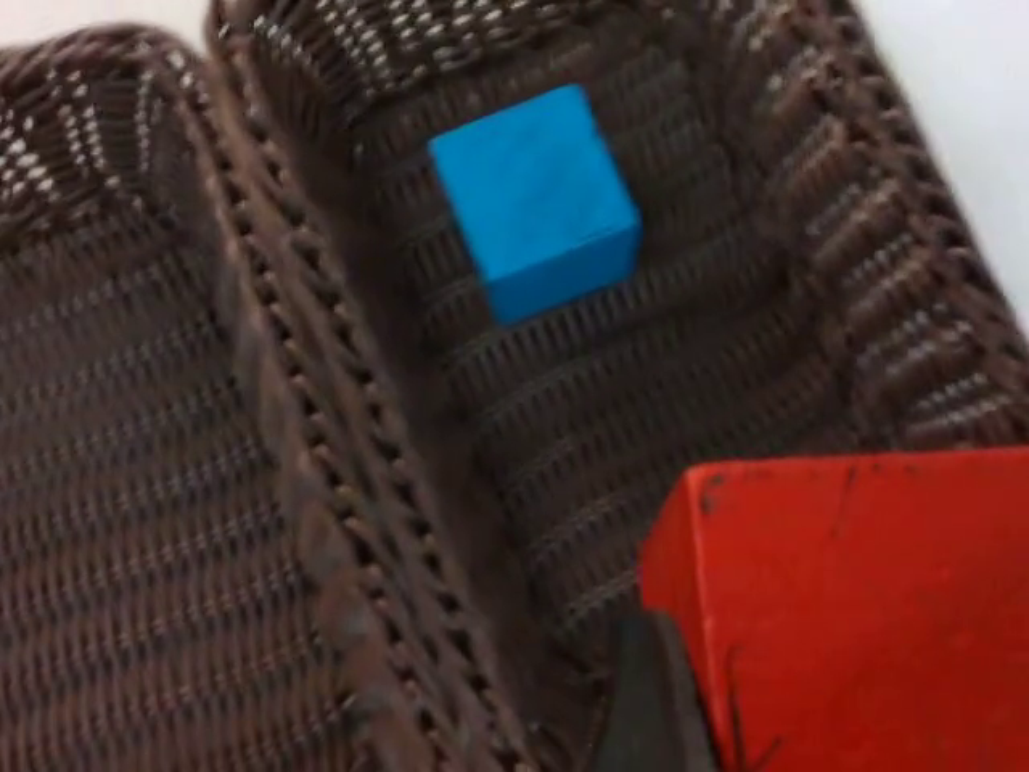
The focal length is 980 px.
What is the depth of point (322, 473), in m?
0.283
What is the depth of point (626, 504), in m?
0.328
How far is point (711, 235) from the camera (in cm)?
34.5
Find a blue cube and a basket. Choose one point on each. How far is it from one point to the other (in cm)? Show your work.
Blue cube: at (549, 217), depth ~ 28.9 cm
Basket: at (812, 306), depth ~ 33.9 cm
Offset across the image ~ 9.5 cm
Depth offset = 33.9 - 28.9 = 5.0 cm
Straight-line distance = sqrt(offset across the image**2 + depth offset**2) = sqrt(9.5**2 + 5.0**2) = 10.7 cm
